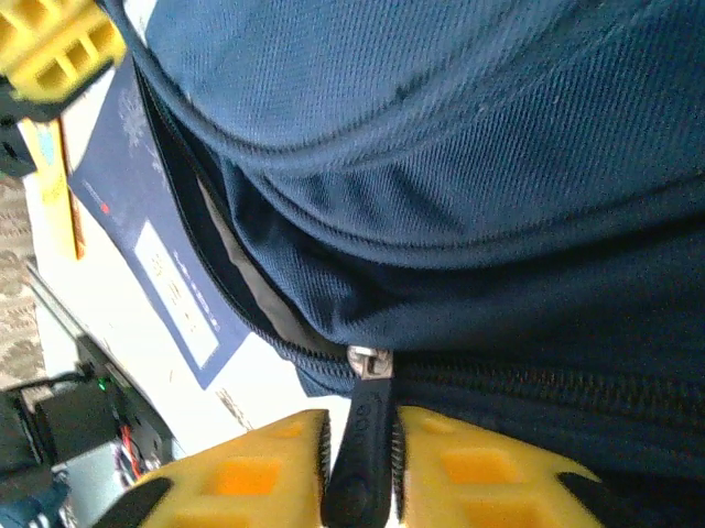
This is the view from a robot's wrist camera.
### In this picture, how far from the camera is pixel (599, 210) (millimeters)?
63

### In this picture, how far from the camera is pixel (139, 201) (millimeters)?
274

### In this picture, how far from the camera is pixel (267, 437) (millimeters)?
76

### In this picture, how far from the camera is pixel (24, 300) (millimeters)?
620

### In this picture, how far from the camera is pixel (503, 177) (millimeters)?
68

